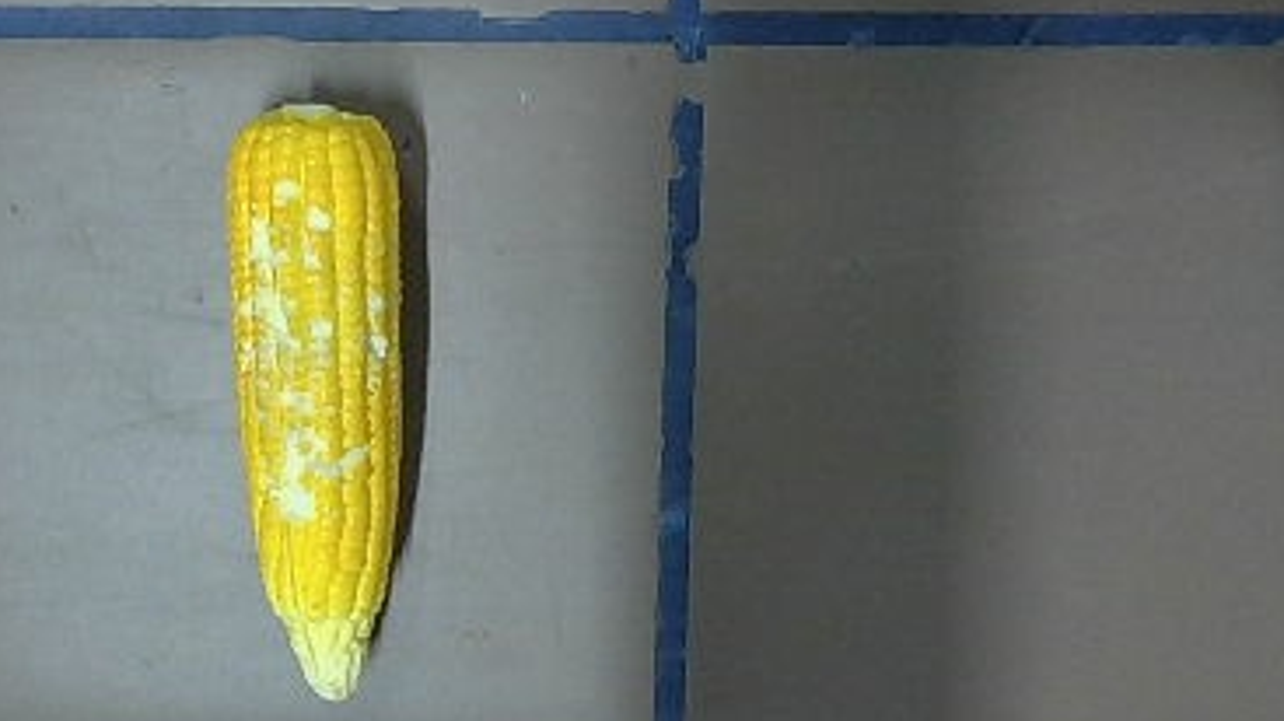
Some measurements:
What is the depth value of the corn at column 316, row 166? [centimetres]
46.7 centimetres from the camera.
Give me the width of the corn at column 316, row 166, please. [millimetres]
Just about 48 millimetres.
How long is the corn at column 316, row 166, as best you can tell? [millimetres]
185 millimetres.
